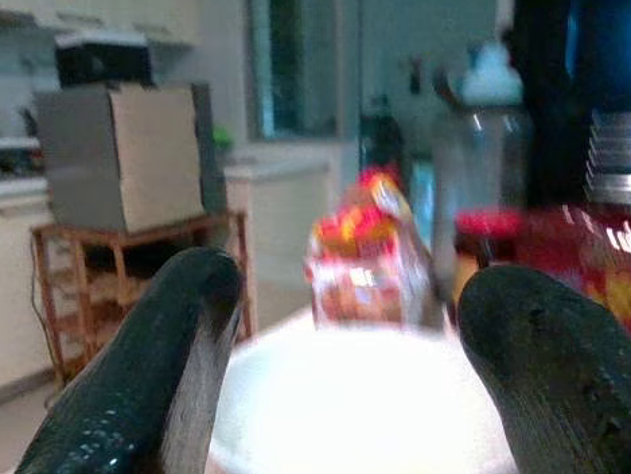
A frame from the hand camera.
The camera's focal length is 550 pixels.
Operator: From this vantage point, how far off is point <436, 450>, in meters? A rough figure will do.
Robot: Approximately 0.30 meters.
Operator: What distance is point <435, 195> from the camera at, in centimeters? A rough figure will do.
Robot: Approximately 56 centimeters.
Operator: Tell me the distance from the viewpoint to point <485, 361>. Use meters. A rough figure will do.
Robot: Approximately 0.09 meters.
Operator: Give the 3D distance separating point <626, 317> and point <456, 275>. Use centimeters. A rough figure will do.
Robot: Approximately 15 centimeters.
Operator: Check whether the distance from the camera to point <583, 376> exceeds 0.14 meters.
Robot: No.
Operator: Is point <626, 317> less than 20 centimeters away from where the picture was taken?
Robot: No.
